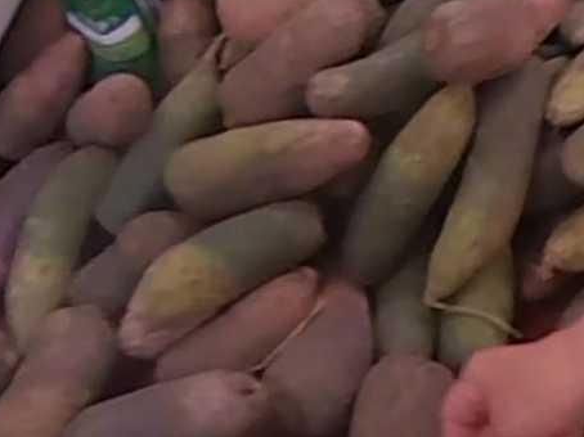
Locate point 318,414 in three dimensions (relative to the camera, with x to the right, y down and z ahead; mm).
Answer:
(20, 151, 724)

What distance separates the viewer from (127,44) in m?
0.919

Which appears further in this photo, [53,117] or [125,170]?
[53,117]

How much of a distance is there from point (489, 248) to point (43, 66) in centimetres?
47.5

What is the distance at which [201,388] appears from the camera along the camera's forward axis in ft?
2.187

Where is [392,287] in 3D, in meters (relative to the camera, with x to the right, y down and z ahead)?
(0.088, 0.060, 0.809)

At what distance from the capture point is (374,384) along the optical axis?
0.701 m

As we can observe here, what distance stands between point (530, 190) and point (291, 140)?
214 millimetres

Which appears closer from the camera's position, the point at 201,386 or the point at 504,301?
the point at 201,386

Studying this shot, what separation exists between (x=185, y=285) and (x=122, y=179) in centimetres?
13.7

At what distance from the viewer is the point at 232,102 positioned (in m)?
0.785

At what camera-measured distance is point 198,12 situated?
0.890 metres

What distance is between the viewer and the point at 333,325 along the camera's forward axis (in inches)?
30.58

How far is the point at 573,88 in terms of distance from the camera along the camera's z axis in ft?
2.577

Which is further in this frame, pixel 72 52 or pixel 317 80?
pixel 72 52

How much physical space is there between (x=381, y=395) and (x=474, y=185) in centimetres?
19.0

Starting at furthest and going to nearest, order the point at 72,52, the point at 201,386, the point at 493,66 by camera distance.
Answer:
the point at 72,52, the point at 493,66, the point at 201,386

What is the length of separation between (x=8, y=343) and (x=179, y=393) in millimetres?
200

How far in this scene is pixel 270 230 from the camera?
77.6 centimetres

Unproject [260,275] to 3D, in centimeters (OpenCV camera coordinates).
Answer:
(-2.6, 4.8, 77.8)

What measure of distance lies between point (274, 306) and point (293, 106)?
0.173m

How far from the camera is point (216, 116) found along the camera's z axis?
31.12 inches

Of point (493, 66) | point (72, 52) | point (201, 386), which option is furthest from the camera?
point (72, 52)
